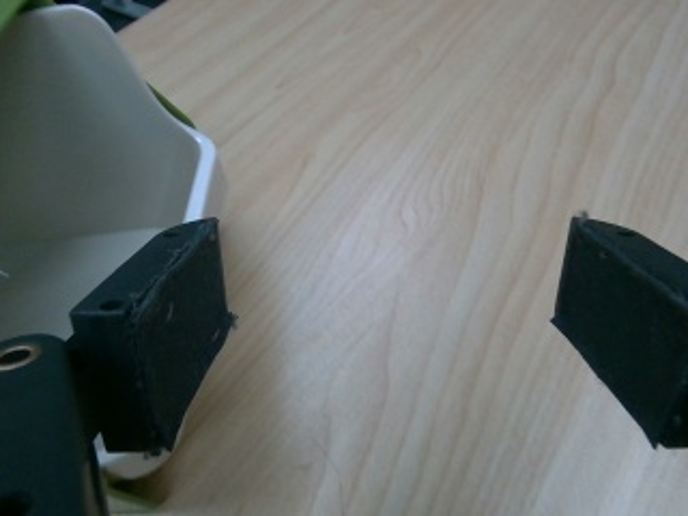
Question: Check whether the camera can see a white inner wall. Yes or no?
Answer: yes

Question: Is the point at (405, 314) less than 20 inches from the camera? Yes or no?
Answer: yes

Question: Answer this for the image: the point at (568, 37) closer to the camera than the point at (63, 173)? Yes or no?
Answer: no

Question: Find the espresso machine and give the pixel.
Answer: espresso machine not visible

